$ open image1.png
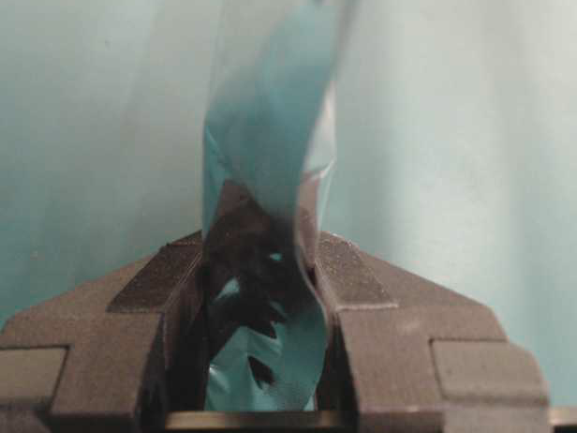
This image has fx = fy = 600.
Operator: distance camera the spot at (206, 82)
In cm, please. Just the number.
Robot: 19.7
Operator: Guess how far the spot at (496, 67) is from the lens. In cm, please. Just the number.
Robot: 22.1
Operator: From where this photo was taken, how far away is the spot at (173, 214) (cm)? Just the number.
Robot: 18.1
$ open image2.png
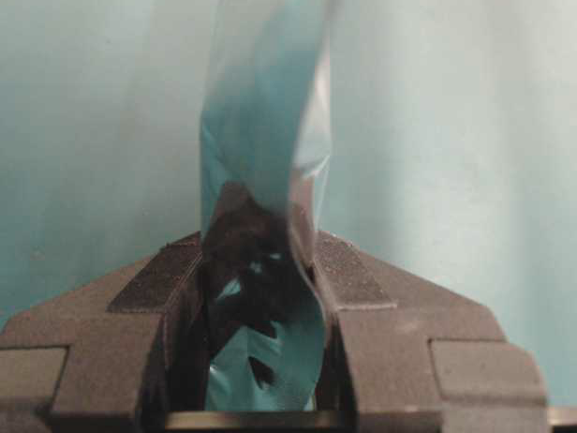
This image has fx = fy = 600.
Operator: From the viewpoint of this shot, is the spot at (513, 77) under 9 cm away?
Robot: No.
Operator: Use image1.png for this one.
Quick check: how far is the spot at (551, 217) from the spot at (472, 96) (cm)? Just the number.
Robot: 5.1
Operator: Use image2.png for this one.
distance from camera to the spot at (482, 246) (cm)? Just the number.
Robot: 19.7
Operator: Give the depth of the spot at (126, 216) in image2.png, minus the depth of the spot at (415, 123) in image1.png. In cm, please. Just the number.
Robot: -2.9
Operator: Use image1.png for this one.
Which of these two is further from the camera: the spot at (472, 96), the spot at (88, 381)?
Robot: spot at (472, 96)
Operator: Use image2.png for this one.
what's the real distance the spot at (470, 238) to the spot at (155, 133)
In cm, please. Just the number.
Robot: 10.8
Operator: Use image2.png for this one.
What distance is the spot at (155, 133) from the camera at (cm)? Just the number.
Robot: 18.9
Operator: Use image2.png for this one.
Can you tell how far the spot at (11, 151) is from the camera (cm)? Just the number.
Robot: 18.2
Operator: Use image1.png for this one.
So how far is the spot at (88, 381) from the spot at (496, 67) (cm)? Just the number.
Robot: 19.1
